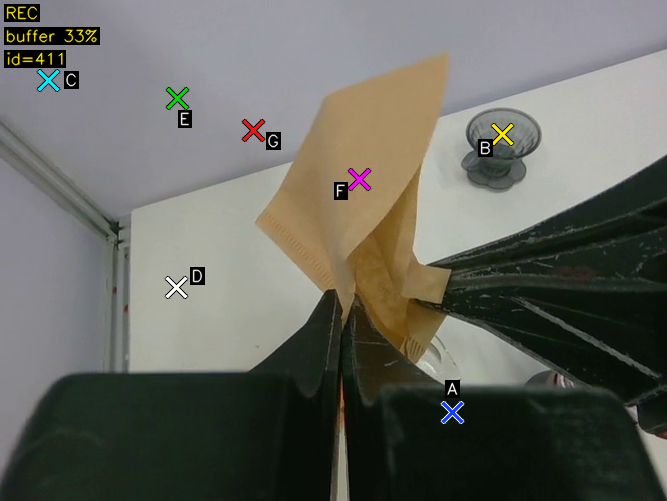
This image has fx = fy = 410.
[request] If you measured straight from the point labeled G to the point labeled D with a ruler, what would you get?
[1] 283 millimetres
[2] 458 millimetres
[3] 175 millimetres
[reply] [1]
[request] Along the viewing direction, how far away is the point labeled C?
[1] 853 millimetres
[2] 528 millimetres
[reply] [2]
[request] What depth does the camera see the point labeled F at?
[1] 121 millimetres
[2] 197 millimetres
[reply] [1]
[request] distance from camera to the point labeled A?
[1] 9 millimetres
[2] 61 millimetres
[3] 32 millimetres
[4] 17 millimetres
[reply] [3]
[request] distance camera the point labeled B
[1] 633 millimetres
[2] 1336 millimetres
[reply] [1]
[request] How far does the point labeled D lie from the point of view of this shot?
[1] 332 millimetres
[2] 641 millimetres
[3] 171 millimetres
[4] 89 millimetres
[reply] [2]
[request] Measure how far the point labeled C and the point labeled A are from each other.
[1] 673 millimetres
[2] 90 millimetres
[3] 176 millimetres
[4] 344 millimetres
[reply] [1]
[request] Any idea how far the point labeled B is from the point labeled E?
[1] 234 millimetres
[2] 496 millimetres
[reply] [2]
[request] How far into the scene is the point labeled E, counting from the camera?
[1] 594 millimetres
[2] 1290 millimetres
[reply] [1]
